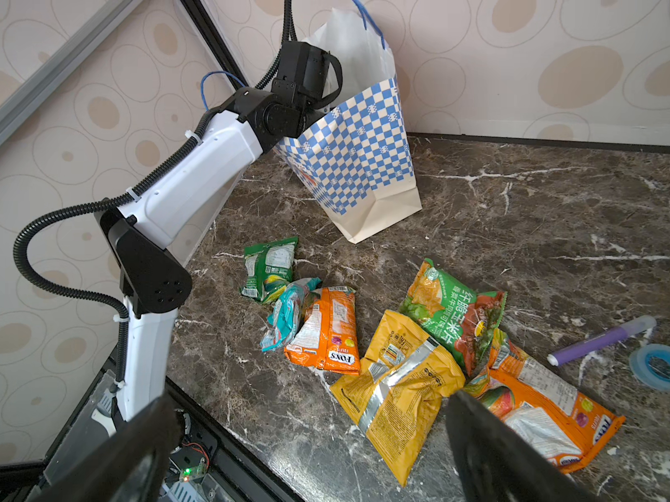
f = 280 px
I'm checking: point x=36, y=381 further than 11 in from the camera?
Yes.
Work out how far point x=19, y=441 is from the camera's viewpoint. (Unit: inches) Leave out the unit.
21.7
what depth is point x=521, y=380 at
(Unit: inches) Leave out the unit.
15.2
